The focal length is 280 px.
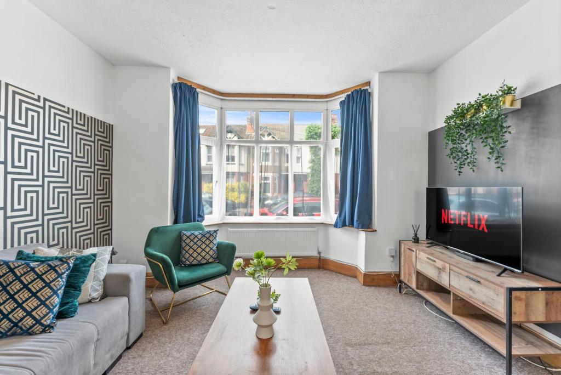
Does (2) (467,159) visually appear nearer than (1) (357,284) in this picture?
Yes

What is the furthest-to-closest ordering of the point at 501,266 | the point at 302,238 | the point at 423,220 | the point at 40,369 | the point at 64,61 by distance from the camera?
the point at 302,238, the point at 423,220, the point at 64,61, the point at 501,266, the point at 40,369

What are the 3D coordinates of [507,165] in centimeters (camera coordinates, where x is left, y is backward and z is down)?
(-200, -251, -20)

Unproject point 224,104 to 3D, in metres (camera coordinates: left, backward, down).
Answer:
(0.90, -4.59, -1.33)

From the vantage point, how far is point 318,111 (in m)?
4.69

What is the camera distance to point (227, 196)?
461 centimetres

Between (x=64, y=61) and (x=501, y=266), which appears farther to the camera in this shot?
(x=64, y=61)

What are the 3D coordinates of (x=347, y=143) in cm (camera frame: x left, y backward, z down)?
(-99, -419, -64)

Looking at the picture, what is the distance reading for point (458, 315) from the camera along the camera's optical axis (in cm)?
251

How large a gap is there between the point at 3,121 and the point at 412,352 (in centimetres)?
362

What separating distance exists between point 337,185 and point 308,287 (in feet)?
7.59

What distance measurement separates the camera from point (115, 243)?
3562mm

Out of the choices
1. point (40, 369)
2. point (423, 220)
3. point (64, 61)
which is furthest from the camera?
point (423, 220)

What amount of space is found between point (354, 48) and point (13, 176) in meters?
3.34

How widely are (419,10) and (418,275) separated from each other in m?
2.61

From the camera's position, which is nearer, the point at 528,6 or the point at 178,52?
the point at 528,6

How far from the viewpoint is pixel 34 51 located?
2.43 meters

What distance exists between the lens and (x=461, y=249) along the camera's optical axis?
272 cm

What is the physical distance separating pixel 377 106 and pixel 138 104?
10.1 ft

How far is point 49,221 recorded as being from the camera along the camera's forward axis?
8.57ft

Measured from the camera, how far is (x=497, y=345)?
2014mm

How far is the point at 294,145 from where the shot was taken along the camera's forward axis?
185 inches

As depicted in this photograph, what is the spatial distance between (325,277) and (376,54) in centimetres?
295
